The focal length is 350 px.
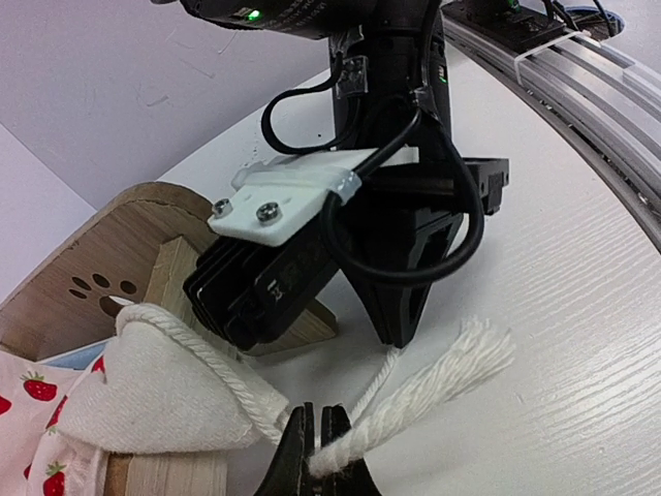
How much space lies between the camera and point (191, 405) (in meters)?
0.100

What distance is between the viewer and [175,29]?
0.460 m

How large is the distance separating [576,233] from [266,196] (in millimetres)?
181

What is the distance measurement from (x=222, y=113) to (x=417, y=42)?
1.703 ft

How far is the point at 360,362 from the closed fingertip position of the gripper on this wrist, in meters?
0.113

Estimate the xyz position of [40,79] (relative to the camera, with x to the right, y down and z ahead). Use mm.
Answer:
(-520, -302, 460)

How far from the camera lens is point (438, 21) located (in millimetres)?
133

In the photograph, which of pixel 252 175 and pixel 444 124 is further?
pixel 444 124

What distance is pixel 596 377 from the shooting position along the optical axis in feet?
0.410

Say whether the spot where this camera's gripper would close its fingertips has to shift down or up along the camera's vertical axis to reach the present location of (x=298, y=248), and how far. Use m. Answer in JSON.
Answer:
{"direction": "up", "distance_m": 0.051}

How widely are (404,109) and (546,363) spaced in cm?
14.0

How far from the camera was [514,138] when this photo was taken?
237mm

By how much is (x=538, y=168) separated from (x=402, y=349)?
0.156 m

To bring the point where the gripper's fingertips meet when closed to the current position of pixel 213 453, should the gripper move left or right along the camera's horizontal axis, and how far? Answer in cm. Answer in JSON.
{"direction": "left", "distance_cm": 4.0}

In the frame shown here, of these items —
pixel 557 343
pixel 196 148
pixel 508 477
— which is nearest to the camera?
pixel 508 477

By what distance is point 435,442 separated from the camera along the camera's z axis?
0.151 m

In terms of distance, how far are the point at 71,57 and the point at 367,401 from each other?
67.5cm

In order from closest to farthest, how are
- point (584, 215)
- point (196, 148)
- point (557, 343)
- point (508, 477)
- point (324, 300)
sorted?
point (508, 477) → point (557, 343) → point (584, 215) → point (324, 300) → point (196, 148)

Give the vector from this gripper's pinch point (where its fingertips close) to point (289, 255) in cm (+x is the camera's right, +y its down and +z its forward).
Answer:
(-0.8, -4.9, 0.5)

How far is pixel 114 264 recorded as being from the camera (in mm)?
169

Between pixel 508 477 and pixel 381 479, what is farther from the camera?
pixel 381 479

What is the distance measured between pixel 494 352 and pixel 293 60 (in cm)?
52.6

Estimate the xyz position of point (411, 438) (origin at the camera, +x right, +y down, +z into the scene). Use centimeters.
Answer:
(4.7, 10.1, 15.9)

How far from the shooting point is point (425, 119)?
0.437ft

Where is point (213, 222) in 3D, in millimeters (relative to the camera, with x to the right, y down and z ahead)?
(-34, -6, 108)

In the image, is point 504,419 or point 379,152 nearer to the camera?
point 379,152

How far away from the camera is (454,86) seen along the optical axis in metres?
0.314
